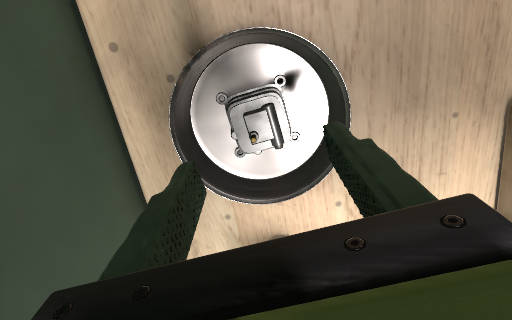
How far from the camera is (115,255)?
0.110 m

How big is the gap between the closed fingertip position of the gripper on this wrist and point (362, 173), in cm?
8.0

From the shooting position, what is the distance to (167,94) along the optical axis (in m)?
0.282

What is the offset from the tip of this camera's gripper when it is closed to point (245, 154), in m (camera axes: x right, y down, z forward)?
(-0.014, -0.006, 0.106)

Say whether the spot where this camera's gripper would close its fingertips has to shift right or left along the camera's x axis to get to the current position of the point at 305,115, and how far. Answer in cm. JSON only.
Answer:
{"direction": "right", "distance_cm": 4.1}

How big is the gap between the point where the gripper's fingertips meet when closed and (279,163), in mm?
111

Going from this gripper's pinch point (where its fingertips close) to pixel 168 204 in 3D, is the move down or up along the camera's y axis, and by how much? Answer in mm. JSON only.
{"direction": "down", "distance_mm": 20}

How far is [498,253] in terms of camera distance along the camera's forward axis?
0.177 feet

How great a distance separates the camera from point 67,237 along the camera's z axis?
8.21 inches

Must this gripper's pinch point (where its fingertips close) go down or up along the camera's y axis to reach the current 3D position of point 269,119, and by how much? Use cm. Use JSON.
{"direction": "up", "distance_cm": 3.3}

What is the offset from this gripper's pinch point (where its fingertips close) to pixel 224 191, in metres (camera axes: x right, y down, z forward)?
(-0.033, 0.029, 0.092)

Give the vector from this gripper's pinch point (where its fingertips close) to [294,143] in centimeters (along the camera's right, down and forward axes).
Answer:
(3.3, -1.6, 10.2)

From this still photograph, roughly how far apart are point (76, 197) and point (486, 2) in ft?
1.190

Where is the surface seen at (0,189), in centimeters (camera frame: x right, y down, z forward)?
(-13.8, 1.6, 16.4)

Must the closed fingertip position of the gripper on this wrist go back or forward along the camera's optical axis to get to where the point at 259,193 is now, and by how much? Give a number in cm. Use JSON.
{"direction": "forward", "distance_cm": 10.0}

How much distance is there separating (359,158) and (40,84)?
0.694 feet

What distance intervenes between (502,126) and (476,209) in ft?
0.987

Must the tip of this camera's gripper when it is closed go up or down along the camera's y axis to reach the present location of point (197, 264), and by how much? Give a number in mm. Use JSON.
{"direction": "down", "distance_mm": 26}

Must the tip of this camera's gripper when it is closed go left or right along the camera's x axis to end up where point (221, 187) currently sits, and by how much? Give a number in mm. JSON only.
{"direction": "left", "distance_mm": 36}

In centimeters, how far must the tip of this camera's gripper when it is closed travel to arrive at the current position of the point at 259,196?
10.3
